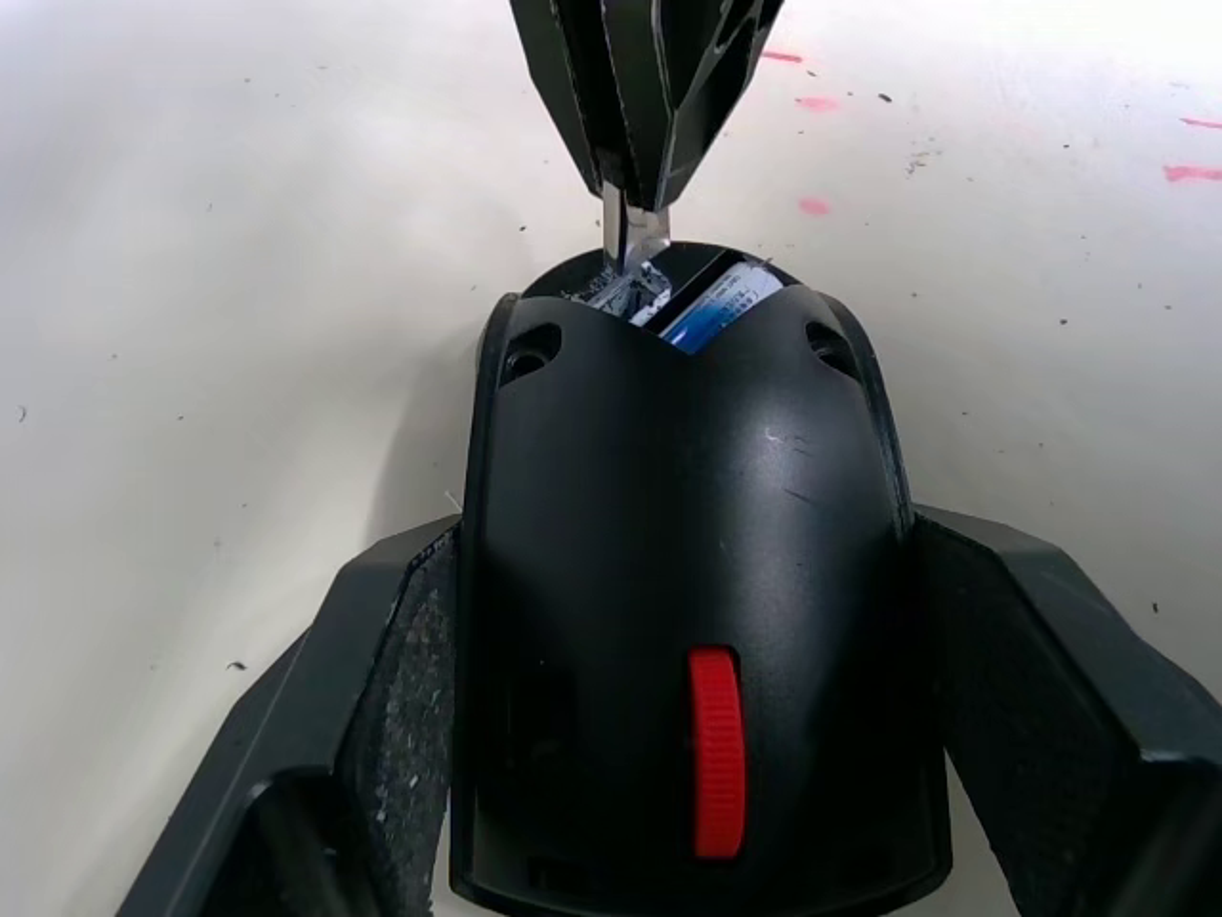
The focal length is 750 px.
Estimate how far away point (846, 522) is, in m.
0.090
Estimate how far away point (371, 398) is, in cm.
12.5
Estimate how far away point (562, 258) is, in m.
0.144
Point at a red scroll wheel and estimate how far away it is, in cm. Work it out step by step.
Position in the image: (713, 751)
Edge pixels: (717, 648), (721, 858)
Size in pixels = sqrt((721 - 717)^2 + (858 - 648)^2) = 210 px
True size ≈ 2.0 cm
Depth = focal length * true size / size in pixels = 750 * 2.0 / 210 = 7.1 cm
